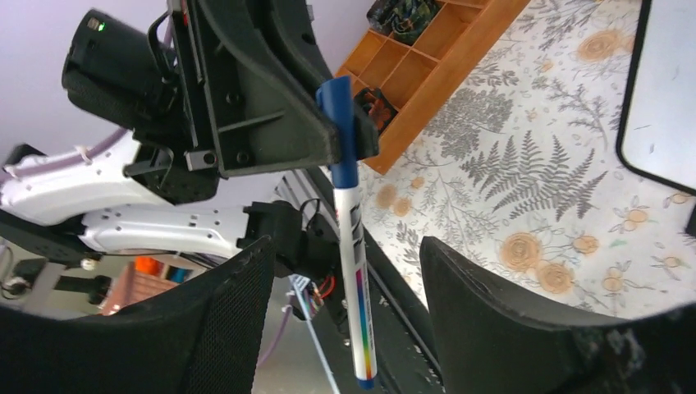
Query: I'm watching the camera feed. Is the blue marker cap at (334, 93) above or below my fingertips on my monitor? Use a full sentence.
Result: The blue marker cap at (334, 93) appears above the fingertips in the picture.
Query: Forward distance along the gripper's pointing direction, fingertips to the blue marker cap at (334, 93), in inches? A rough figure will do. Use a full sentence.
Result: Only counting the approach direction, the blue marker cap at (334, 93) is forward of the fingertip plane by 1 inch.
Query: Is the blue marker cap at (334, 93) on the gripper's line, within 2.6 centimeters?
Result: nope
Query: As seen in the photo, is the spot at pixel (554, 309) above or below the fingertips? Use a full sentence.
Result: In the photo, the spot at pixel (554, 309) is below the fingertips.
